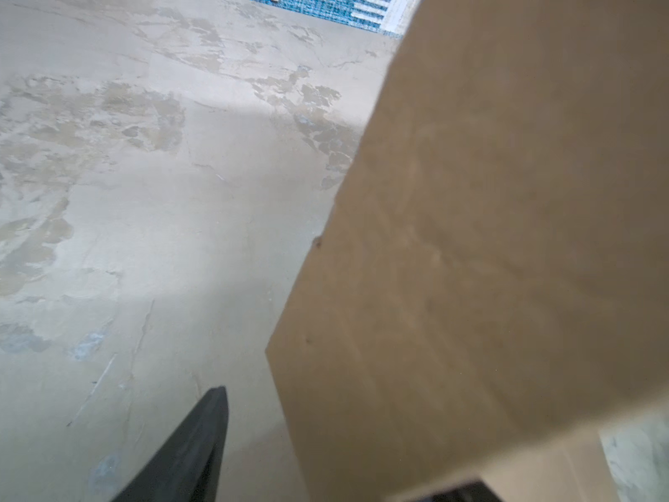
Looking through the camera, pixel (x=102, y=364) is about 17 centimetres away.
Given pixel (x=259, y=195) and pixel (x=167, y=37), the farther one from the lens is pixel (x=167, y=37).
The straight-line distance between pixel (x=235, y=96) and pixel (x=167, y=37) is 11 centimetres.
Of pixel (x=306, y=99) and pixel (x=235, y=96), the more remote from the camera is pixel (x=306, y=99).
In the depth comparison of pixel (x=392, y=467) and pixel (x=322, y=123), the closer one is pixel (x=392, y=467).
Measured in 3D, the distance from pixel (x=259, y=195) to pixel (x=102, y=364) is 17 centimetres.
